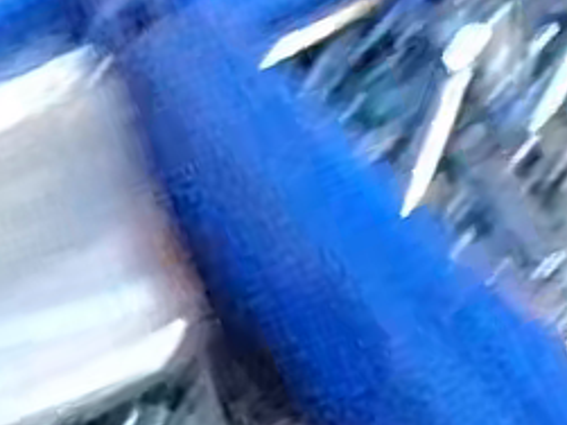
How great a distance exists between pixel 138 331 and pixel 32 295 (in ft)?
0.11

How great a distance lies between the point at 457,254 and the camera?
0.47m

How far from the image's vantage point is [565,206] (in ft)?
1.55

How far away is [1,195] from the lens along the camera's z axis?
41.6 cm

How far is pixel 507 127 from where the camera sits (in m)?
0.47

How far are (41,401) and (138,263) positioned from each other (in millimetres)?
52

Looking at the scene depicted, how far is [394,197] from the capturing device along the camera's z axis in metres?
0.47

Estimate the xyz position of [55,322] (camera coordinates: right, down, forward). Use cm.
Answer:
(-7.0, 3.3, 42.6)

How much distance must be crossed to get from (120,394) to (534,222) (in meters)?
0.15

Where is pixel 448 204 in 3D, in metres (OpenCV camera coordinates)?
(0.056, -0.003, 0.471)

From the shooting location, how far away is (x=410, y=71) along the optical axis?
498mm

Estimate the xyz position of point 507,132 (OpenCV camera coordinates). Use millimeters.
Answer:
(76, -27, 476)

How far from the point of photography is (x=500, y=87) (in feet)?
1.58

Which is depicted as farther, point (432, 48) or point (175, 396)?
point (432, 48)

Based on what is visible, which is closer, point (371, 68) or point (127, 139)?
point (127, 139)

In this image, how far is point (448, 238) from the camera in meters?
0.47

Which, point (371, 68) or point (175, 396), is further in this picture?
point (371, 68)

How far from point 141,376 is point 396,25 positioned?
164 millimetres

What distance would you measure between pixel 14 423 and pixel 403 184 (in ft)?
0.49

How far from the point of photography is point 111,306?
1.407 feet

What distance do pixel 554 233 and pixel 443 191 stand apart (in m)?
0.04
